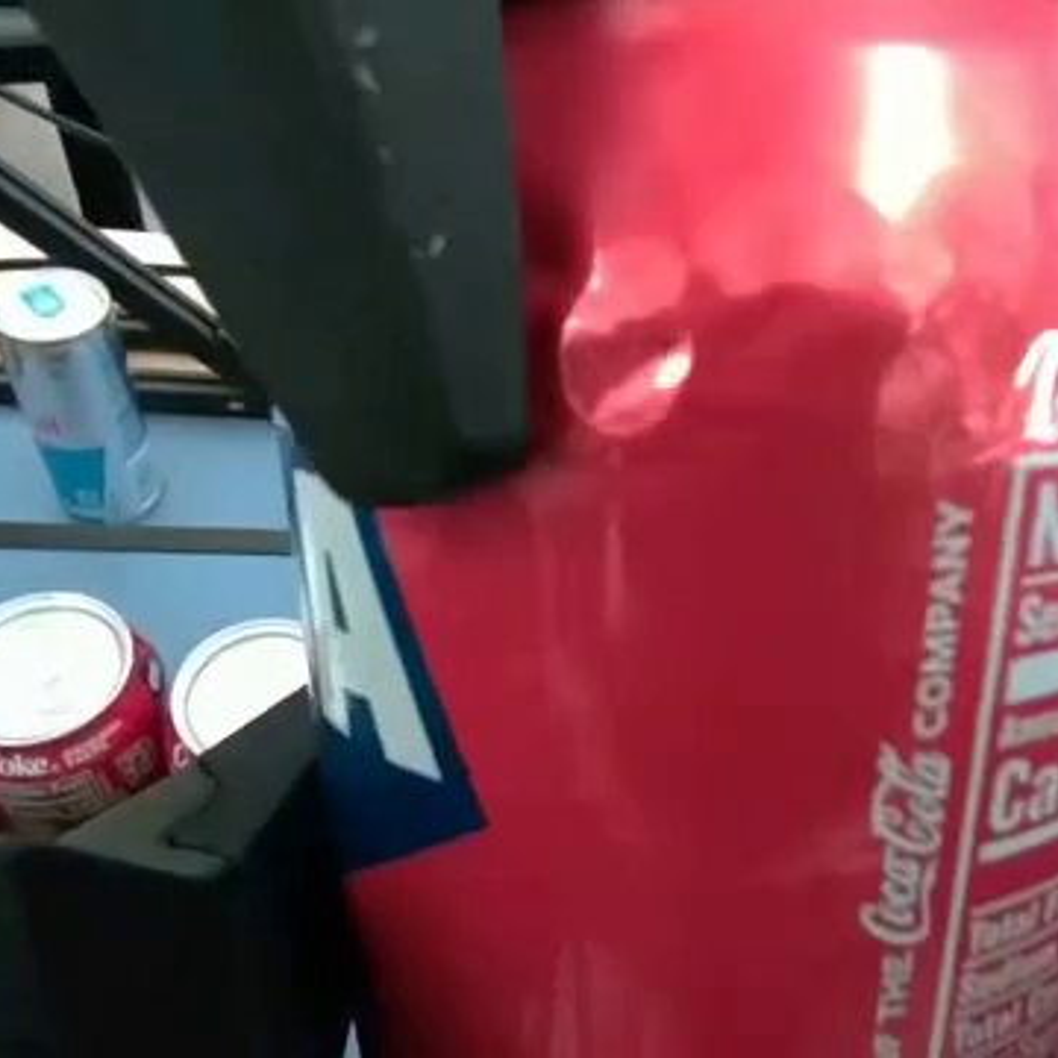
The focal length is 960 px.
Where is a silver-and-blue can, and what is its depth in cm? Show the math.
Position in the image: (51, 310)
Edges: (28, 416), (128, 379)
Size in the image = √((128 - 28)² + (416 - 379)²) = 107 px
Actual size ≈ 5.0 cm
Distance from the camera = focal length · actual size / size in the image = 960 · 5.0 / 107 = 44.9 cm
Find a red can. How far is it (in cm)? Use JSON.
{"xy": [51, 677], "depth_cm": 28.7}
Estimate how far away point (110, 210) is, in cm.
71.4
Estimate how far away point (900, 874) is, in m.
0.062
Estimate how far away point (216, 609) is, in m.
0.499
